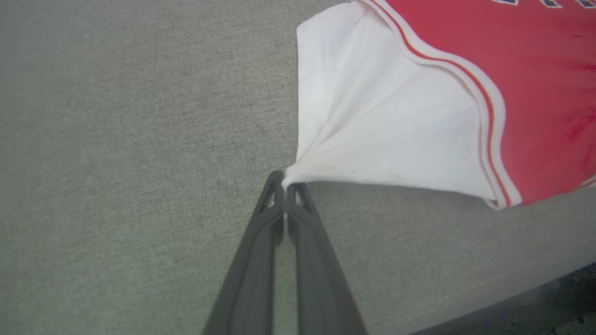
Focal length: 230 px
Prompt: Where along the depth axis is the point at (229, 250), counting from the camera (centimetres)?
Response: That's 12.3 cm.

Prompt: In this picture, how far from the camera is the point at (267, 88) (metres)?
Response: Around 0.148 m.

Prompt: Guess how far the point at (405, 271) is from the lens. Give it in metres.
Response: Depth: 0.119 m.

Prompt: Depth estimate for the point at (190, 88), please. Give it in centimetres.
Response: 15.2 cm or so.

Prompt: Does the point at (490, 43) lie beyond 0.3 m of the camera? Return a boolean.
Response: false

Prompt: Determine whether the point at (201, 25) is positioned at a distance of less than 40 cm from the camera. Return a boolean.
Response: true

